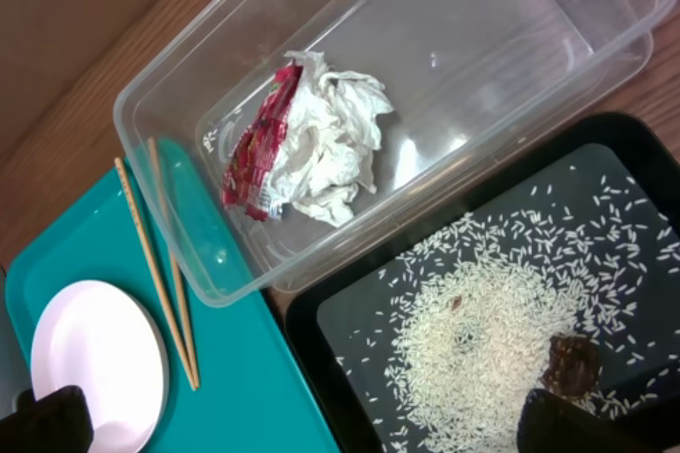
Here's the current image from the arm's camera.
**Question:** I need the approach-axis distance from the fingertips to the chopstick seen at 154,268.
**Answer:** Looks like 31.5cm.

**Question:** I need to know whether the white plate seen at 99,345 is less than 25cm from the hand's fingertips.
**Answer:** No

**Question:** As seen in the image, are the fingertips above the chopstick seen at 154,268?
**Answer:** No.

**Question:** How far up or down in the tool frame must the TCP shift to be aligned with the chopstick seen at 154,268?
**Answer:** The TCP, moving up or down in the gripper's own frame to center on the chopstick seen at 154,268, needs to go 12.8cm down.

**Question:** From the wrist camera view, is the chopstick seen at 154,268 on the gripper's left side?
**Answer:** Yes

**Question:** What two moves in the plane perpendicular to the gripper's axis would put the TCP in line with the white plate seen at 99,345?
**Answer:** Move the gripper 21.8cm to the left and 22.1cm down.

